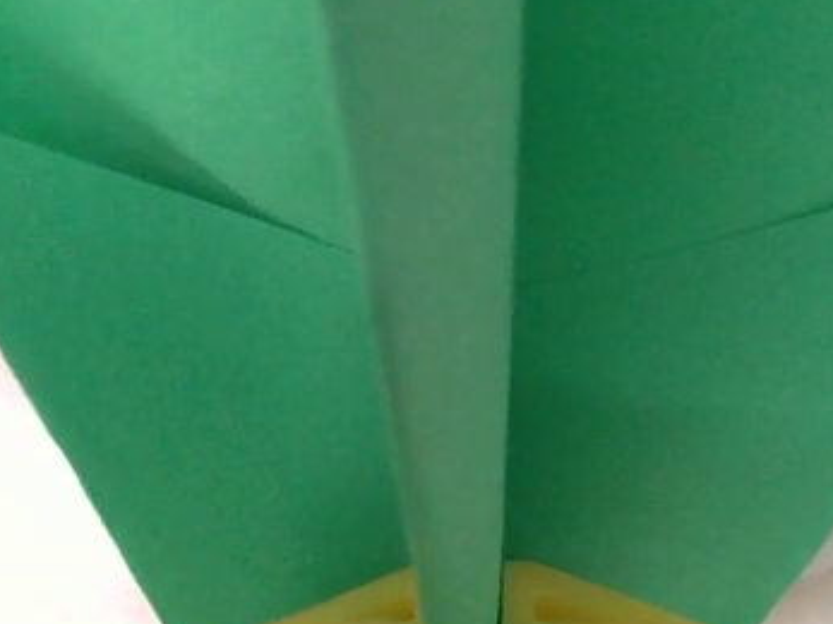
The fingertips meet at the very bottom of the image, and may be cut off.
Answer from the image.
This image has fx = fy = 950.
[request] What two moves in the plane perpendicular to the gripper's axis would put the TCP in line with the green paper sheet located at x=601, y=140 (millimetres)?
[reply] It's 10 mm to the right and 46 mm up.
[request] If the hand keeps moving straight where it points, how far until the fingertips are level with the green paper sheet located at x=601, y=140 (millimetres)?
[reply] 7 mm along the approach axis.
